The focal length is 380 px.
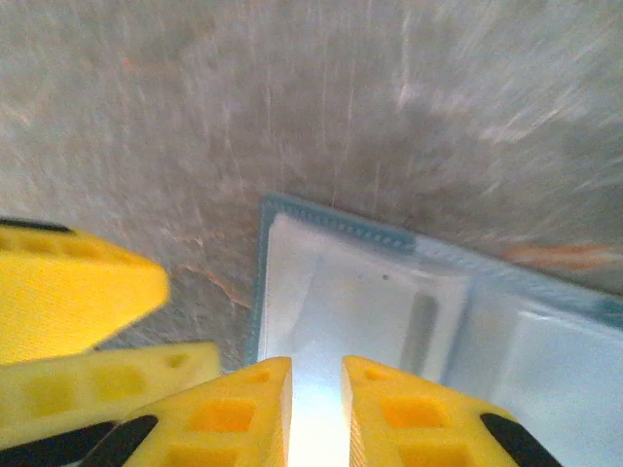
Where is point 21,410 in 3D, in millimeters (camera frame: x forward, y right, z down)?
(67, -52, 32)

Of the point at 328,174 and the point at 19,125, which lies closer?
the point at 328,174

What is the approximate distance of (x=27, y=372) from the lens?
0.074m

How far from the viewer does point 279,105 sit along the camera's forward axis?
0.425ft

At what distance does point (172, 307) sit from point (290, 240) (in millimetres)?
94

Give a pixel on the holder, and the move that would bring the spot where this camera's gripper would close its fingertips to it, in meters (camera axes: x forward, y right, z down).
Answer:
(331,226), offset (0.030, 0.005, -0.037)

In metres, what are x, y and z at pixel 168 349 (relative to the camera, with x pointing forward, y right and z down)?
(0.094, -0.036, 0.030)

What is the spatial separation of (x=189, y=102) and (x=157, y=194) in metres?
0.050

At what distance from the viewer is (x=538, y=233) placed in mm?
88

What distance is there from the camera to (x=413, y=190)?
10.5 cm

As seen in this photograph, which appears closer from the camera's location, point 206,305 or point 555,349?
point 555,349

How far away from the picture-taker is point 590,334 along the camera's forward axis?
3.30 inches

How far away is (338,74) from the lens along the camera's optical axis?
11.4 centimetres

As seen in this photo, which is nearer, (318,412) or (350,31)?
(350,31)

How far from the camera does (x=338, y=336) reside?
123 mm

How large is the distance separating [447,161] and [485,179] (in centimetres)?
1.1

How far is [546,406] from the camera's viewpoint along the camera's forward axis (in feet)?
0.298

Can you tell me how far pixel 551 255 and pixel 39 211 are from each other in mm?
338
